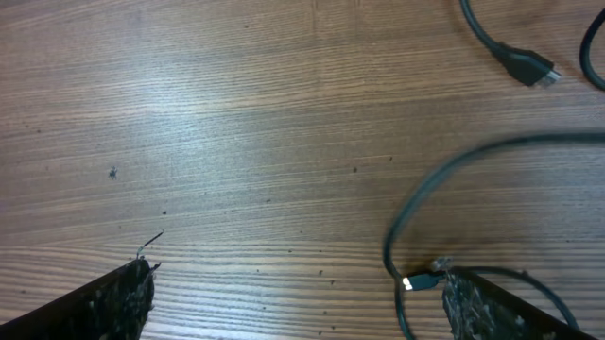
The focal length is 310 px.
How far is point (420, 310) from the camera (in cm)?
27.1
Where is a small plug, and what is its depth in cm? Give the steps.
Pixel: (527, 66)
Edge pixels: (497, 50), (554, 82)
Span in the image = √((554 − 497)² + (82 − 50)²) = 65 px
True span ≈ 5.2 cm
Depth = focal length × true span / span in the image = 310 × 5.2 / 65 = 24.8 cm
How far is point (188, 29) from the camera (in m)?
0.281
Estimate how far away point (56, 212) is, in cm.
31.1
